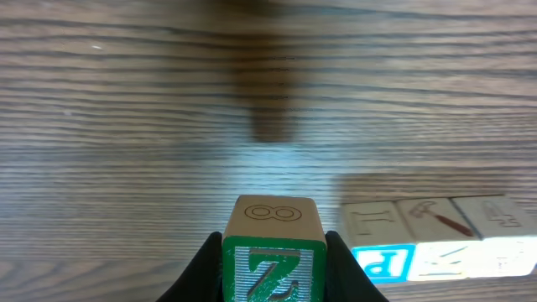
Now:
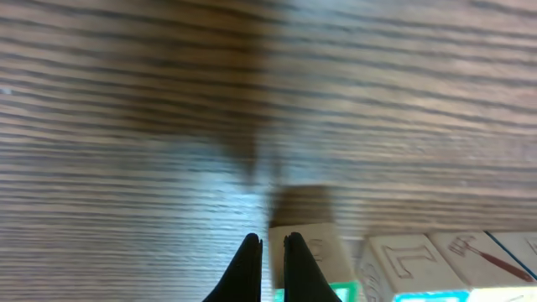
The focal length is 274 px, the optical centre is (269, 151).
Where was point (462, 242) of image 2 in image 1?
[422, 207]
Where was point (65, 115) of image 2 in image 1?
[104, 126]
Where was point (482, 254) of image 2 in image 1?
[436, 216]
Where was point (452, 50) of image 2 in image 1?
[384, 52]
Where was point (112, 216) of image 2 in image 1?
[145, 195]
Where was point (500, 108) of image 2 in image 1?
[437, 94]
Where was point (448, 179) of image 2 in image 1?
[403, 154]
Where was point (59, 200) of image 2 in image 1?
[108, 184]
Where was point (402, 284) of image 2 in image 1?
[360, 240]
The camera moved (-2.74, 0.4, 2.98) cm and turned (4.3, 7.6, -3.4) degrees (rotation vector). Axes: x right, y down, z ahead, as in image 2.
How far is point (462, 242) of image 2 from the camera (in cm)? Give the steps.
Match in image 1: (422, 207)
Lens distortion: small
Without the rotation = (422, 207) rotated by (-4.3, -7.6, 3.4) degrees = (376, 232)
Parallax in x = 376 − 462 = -86 px
Pixels from centre = 376 − 269 = 107 px
Depth = (focal length × move right − pixels from centre × move ahead) / parallax = (274 × (-2.74) − 107 × 2.98) / (-86) = (-750.76 − 318.86) / (-86) = -1069.62 / (-86) = 12.4 cm
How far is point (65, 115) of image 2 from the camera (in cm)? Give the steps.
Match in image 1: (104, 126)
Lens distortion: small
Without the rotation = (104, 126) rotated by (-4.3, -7.6, 3.4) degrees = (52, 133)
Parallax in y = 133 − 115 = 18 px
Pixels from centre = 133 − 151 = -18 px
Depth = (focal length × move down − pixels from centre × move ahead) / parallax = (274 × 0.4 − (-18) × 2.98) / 18 = (109.6 − (-53.64)) / 18 = 163.24 / 18 = 9.1 cm
